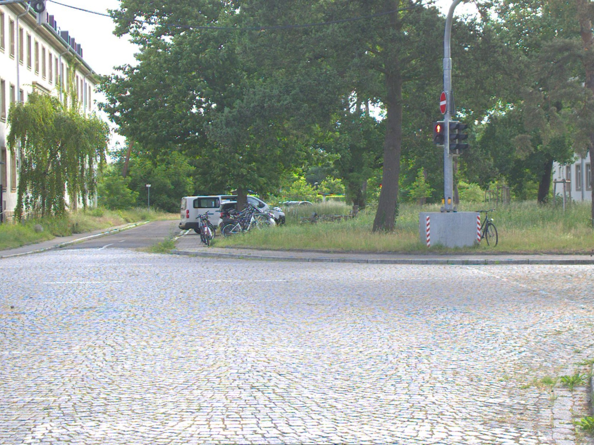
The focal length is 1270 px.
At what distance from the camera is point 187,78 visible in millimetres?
50517

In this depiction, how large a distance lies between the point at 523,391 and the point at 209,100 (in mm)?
41797

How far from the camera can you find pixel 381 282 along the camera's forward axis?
22.6 meters

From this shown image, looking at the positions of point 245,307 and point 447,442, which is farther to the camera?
point 245,307

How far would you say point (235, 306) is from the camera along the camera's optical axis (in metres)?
17.8

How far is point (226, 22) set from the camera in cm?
5210

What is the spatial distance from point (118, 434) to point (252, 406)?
52.7 inches

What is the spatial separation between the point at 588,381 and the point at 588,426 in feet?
6.52

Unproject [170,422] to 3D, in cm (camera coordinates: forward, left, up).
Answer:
(862, 86, -135)

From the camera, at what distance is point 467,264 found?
92.9 feet

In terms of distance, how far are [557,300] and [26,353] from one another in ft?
30.4

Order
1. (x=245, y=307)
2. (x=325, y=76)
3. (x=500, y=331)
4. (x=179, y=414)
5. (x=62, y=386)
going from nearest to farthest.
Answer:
(x=179, y=414)
(x=62, y=386)
(x=500, y=331)
(x=245, y=307)
(x=325, y=76)

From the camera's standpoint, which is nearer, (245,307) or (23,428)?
(23,428)

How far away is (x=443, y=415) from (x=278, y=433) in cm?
140

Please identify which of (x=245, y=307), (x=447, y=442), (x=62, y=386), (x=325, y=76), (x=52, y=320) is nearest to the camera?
(x=447, y=442)

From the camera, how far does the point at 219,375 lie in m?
10.9

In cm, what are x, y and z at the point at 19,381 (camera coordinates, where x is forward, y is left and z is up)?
(1074, 235, -133)

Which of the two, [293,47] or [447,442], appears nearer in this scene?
[447,442]

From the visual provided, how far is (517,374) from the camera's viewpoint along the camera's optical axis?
37.1ft

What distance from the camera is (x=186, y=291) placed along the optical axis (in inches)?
814

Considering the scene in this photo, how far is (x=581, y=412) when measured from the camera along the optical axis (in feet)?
30.9

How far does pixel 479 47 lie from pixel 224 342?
28.7 metres

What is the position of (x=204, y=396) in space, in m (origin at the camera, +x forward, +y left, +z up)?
(9.67, 0.71, -1.32)
